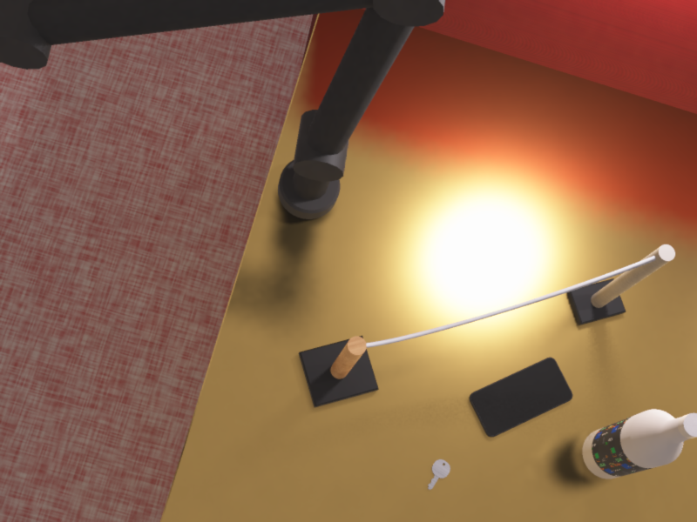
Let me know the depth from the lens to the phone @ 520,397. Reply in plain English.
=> About 1.66m from the camera.
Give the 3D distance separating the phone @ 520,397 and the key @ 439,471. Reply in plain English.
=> About 0.17m apart.
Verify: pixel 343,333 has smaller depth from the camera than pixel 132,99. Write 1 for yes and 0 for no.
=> 1
